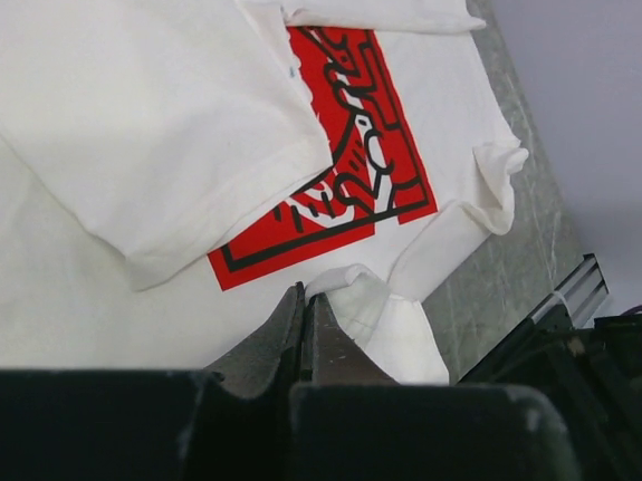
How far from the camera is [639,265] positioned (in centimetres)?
65.0

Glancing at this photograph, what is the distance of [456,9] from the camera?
1.865 feet

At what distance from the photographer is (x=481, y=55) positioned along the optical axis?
605mm

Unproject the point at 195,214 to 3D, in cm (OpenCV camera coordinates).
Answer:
(-7.3, -1.5, 25.8)

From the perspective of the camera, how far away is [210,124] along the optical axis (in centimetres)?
28.4

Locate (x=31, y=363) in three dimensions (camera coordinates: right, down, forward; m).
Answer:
(-0.131, 0.056, 0.197)

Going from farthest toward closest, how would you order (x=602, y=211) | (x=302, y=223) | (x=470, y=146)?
(x=602, y=211)
(x=470, y=146)
(x=302, y=223)

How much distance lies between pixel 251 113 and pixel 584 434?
27.6cm

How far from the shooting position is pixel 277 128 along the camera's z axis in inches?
12.39

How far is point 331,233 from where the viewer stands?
33.6 cm

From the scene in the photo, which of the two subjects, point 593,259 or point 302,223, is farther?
point 593,259

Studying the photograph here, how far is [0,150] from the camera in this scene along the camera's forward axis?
21.0 cm

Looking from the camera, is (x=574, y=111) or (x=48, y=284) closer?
(x=48, y=284)

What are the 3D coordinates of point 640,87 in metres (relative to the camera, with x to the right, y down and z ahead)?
(0.441, -0.211, 0.593)

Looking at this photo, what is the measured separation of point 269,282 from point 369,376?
21.6 cm

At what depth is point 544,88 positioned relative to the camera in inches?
26.61

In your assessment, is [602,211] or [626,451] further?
[602,211]

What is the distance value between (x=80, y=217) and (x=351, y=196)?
0.201m

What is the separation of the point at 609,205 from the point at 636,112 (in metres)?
0.138

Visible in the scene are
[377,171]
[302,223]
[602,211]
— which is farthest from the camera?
[602,211]

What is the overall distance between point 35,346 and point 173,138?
135 mm

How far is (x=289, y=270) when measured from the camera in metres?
0.302

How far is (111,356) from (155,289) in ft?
0.135
